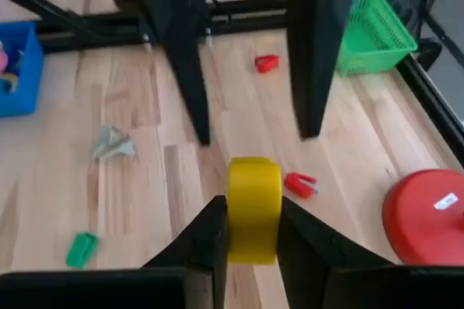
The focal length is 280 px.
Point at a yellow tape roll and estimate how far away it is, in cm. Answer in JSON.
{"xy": [254, 174], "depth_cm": 9.3}
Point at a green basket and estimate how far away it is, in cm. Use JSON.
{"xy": [377, 42], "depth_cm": 50.2}
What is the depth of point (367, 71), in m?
0.471
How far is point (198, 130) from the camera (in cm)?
9.7
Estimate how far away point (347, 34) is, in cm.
52.4
